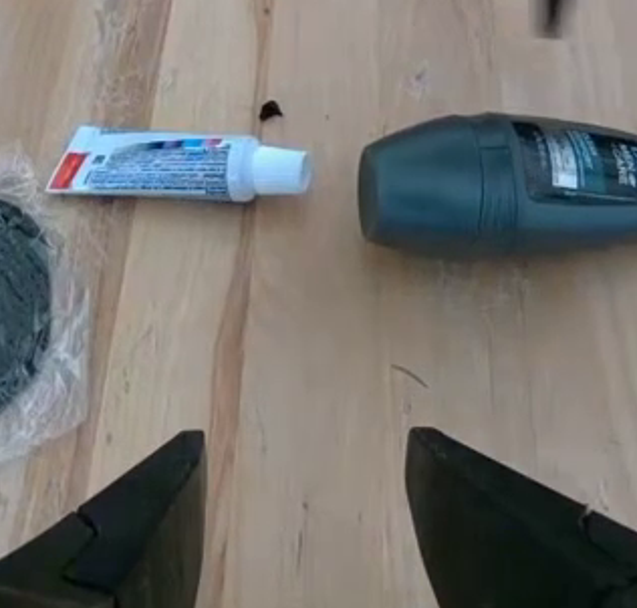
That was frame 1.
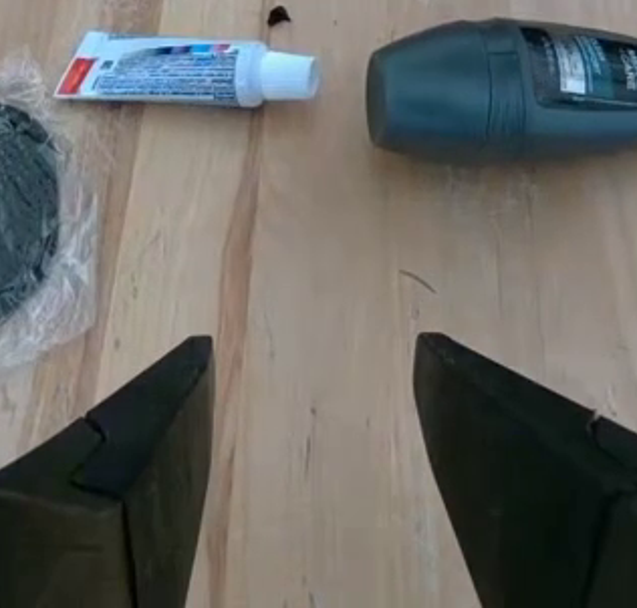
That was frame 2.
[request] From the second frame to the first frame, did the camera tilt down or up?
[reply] Up
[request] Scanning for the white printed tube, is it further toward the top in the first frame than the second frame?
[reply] No
